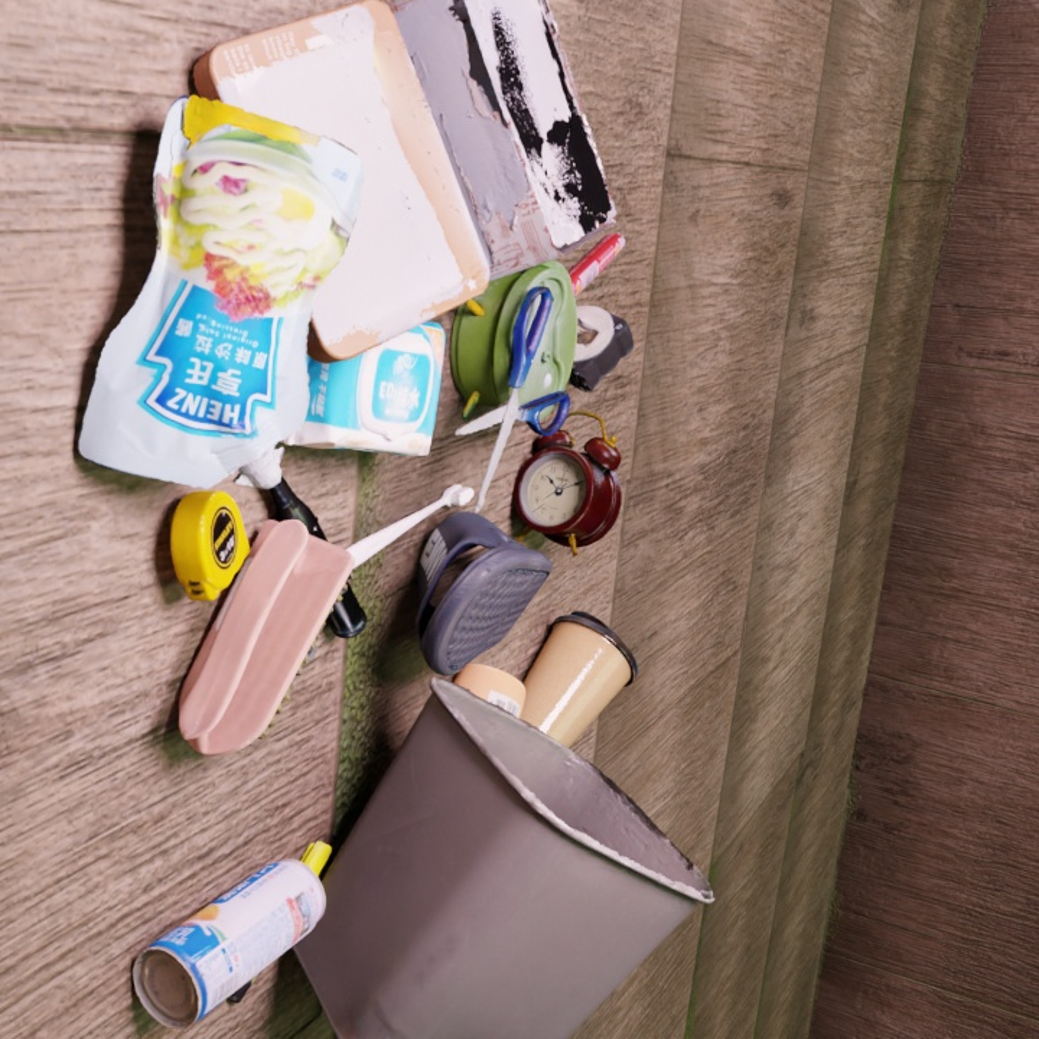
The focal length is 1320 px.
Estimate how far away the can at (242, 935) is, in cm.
84.3
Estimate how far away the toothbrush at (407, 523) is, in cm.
96.5
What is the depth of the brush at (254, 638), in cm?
78.7
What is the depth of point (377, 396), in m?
0.80
